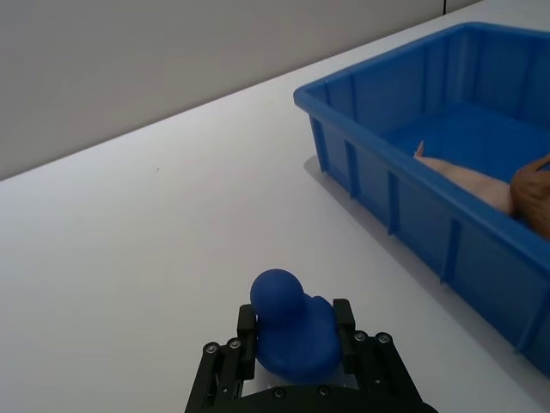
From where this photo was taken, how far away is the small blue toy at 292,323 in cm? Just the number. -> 15.6
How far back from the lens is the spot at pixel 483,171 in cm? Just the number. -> 24.0
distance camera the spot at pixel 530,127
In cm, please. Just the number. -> 26.4
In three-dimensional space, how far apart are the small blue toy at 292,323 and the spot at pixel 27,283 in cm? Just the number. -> 22.0
